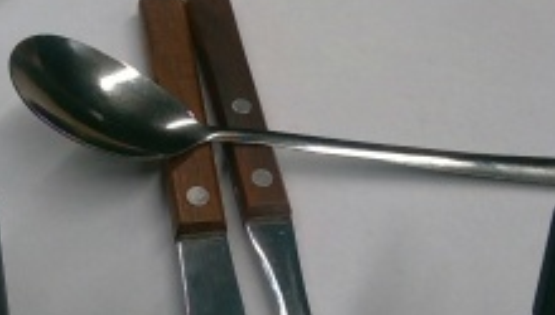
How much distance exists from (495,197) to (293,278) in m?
0.074

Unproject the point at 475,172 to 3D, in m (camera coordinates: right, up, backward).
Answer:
(0.060, -0.005, -0.175)

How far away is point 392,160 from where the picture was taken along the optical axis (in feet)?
0.561

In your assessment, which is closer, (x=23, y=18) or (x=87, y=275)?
(x=87, y=275)

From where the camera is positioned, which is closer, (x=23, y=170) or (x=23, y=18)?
(x=23, y=170)

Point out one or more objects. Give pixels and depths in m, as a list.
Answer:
- steel spoon [102,104]: 0.135 m

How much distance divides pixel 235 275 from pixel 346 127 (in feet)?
0.231

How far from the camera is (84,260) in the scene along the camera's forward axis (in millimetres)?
134

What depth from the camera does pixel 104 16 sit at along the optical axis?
0.644 ft

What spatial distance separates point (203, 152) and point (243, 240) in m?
0.026

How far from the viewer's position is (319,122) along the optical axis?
0.180 m

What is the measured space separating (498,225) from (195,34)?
0.112m

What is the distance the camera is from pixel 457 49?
0.219m

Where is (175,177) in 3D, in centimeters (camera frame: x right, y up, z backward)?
(-2.7, -0.5, -14.3)

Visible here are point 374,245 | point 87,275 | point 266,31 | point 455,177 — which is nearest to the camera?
point 87,275

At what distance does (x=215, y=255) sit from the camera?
134mm

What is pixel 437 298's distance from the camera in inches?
5.75

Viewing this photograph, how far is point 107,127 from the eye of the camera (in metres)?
0.133
